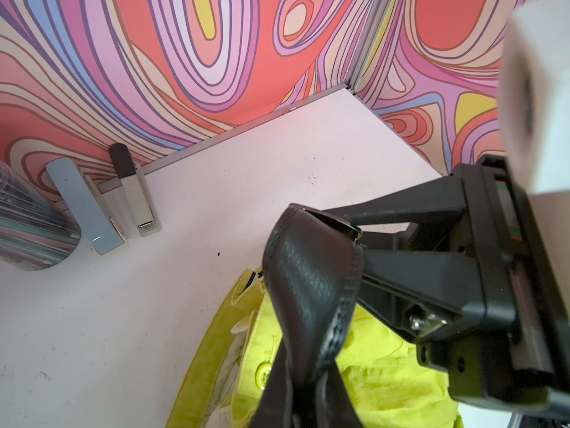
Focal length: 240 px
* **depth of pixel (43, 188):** 408 millimeters
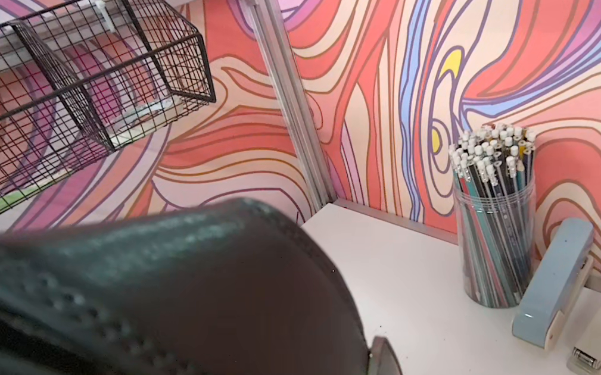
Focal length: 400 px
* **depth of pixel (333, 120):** 708 millimeters
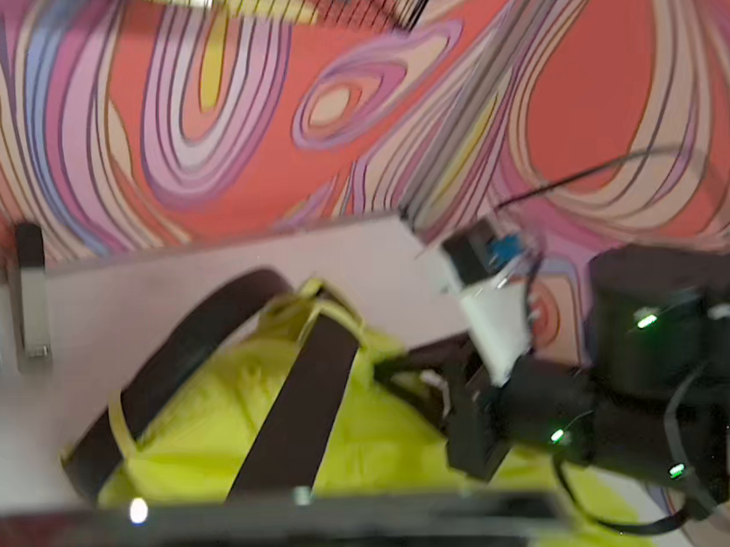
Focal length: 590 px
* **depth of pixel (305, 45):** 694 millimeters
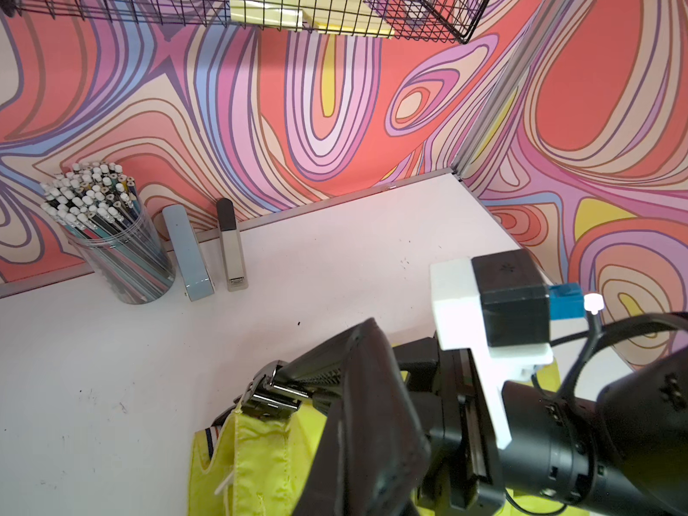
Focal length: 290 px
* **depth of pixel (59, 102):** 328 millimeters
